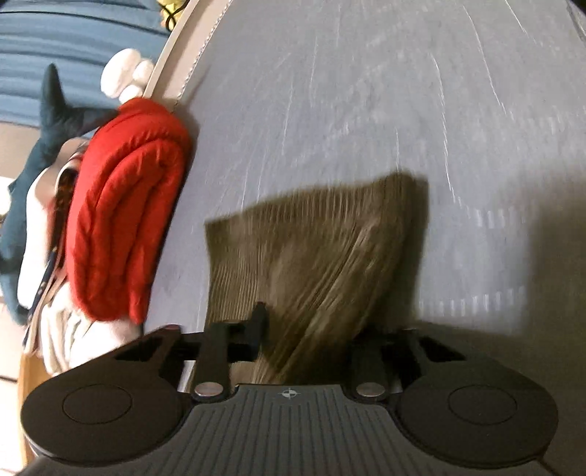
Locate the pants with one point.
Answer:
(311, 249)

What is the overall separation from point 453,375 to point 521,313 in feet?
0.255

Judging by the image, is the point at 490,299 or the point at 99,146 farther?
the point at 99,146

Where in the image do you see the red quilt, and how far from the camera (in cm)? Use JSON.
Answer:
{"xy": [121, 220], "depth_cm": 52.7}

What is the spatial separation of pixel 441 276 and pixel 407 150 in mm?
87

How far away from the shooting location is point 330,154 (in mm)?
226

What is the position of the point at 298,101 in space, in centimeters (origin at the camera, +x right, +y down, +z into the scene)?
(0.6, -16.6, 28.0)

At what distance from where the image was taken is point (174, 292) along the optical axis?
53.5cm

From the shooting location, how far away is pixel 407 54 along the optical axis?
16.7cm

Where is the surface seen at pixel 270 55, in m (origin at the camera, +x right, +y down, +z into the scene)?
(-0.037, -0.318, 0.370)

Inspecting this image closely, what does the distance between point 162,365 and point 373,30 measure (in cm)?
30.2

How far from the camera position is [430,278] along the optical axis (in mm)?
143

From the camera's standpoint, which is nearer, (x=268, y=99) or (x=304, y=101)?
(x=304, y=101)

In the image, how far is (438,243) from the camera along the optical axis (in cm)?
14.2

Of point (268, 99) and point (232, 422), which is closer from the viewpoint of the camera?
point (232, 422)

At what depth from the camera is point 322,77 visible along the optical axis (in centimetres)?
25.3

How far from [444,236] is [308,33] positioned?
331 millimetres

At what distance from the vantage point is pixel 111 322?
2.299 feet

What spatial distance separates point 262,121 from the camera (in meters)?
0.344
